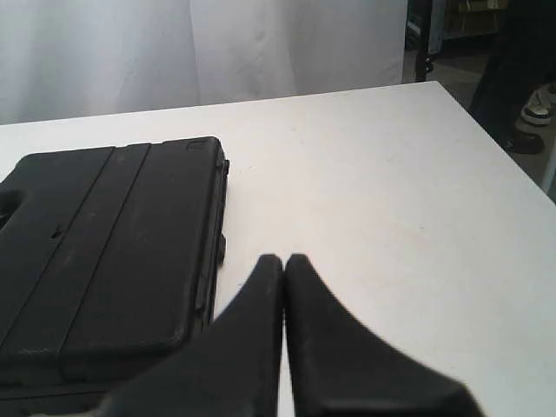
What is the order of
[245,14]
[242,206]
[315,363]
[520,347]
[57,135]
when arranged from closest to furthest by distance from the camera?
[315,363] < [520,347] < [242,206] < [57,135] < [245,14]

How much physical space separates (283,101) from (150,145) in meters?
0.27

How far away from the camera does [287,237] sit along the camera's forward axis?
1.320 feet

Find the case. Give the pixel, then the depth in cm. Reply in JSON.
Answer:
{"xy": [104, 261], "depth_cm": 31.1}

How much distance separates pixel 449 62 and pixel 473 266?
2.44 meters

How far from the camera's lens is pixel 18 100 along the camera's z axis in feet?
2.70

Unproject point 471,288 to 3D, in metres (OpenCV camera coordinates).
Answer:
(0.151, 0.076, 0.336)

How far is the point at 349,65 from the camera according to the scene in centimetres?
85.3

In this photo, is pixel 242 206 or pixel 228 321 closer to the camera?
pixel 228 321

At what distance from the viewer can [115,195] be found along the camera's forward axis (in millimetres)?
380

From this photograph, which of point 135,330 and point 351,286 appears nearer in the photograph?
point 135,330

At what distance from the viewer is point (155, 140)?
23.21 inches

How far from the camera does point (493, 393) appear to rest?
26.8 cm

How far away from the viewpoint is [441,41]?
2.56 m

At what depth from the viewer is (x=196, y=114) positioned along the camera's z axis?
64.7 centimetres

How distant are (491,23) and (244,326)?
2901mm

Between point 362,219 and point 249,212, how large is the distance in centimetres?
11.4

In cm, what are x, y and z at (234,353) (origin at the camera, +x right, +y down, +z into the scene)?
(-0.7, 2.6, 6.9)
